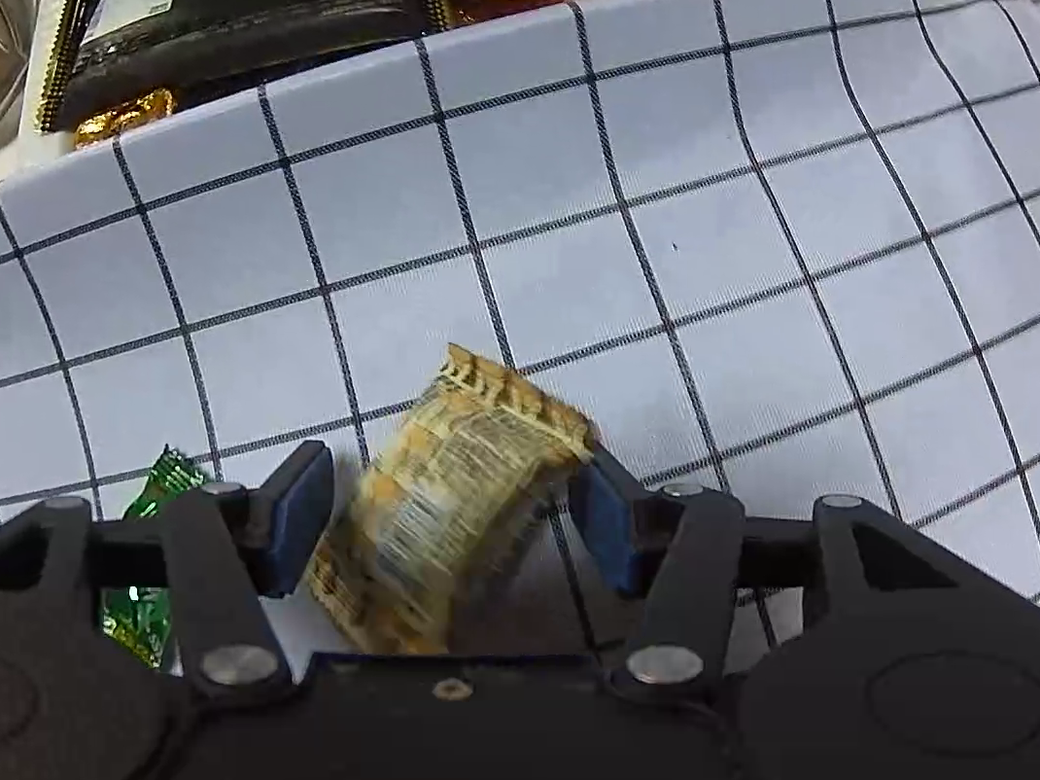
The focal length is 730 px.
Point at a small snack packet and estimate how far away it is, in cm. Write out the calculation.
Pixel: (453, 496)
Edge pixels: (370, 463), (508, 556)
Apparent size = sqrt((508 - 370)^2 + (556 - 463)^2) = 166 px
Physical size ≈ 3.3 cm
Distance from the camera = focal length * physical size / apparent size = 730 * 3.3 / 166 = 14.5 cm
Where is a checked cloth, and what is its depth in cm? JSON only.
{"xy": [729, 246], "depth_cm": 18.1}
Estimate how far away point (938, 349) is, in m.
0.161
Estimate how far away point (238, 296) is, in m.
0.188
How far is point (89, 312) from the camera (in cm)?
18.5
